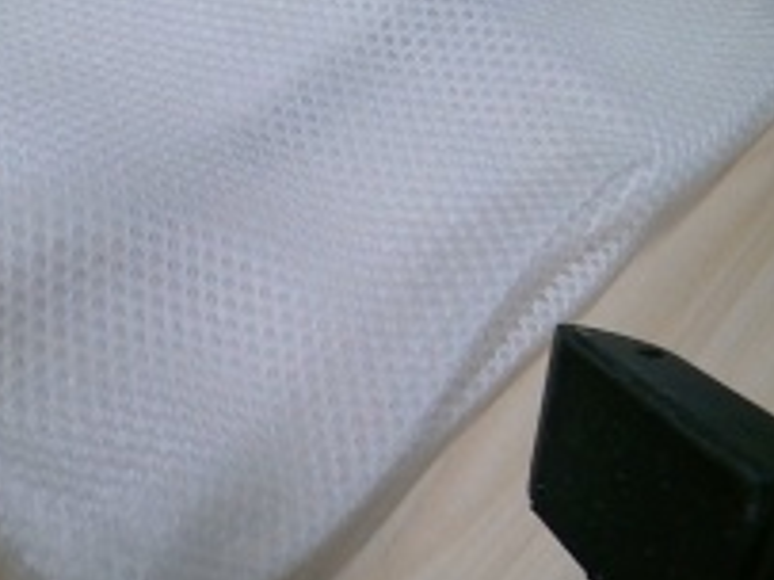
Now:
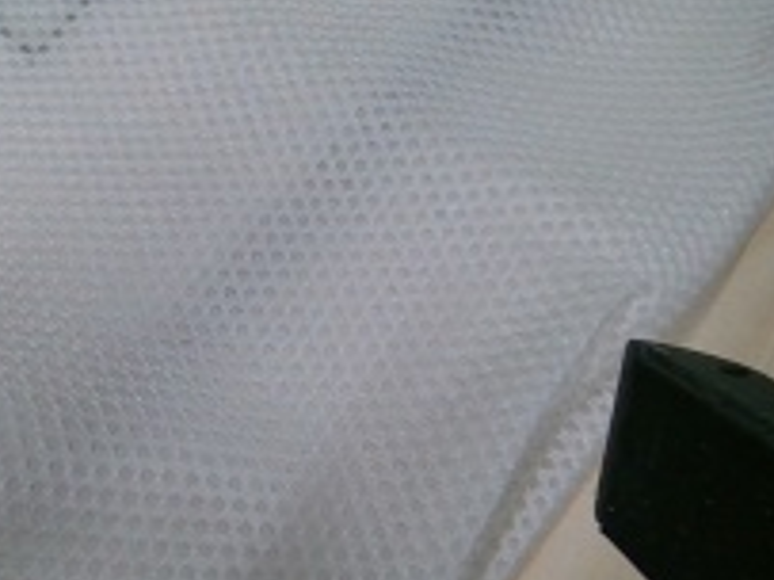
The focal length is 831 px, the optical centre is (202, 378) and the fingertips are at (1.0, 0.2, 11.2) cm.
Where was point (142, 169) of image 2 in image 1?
[227, 1]
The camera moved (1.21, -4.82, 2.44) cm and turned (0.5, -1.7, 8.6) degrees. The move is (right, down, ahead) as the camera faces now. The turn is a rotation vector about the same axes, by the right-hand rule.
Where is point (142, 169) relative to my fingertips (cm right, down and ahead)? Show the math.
Match in image 1: (227, 1)
Lens distortion: small
Without the rotation = (227, 1) rotated by (-0.5, 1.7, -8.6) degrees = (196, 8)
Parallax in y = 8 - 169 = -161 px
Pixels from centre = 8 - 378 = -370 px
Depth = (focal length × move down - pixels from centre × move ahead) / parallax = (831 × (-4.82) - (-370) × 2.44) / (-161) = (-4005.42 - (-902.8)) / (-161) = -3102.62 / (-161) = 19.3 cm
Right of the camera = (x - centre x) × depth / focal length = (142 - 202) × 19.3 / 831 = -1.4 cm
Down from the camera = (y - centre y) × depth / focal length = (169 - 378) × 19.3 / 831 = -4.9 cm
From the fingertips = (right, down, depth) - fingertips = (-1.4, -4.9, 19.3) - (1.0, 0.2, 11.2) = (-2.4, -5.1, 8.1) cm
Between the fingers? no
